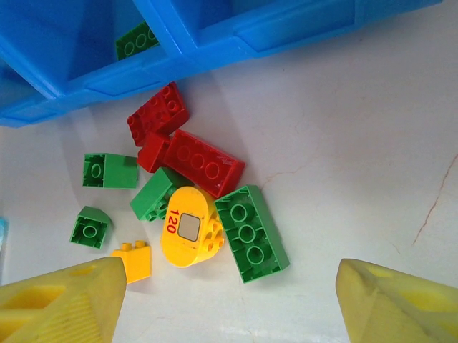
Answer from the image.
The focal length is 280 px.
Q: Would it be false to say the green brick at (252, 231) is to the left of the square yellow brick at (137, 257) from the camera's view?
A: yes
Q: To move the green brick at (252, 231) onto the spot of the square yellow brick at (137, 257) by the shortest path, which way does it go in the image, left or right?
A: left
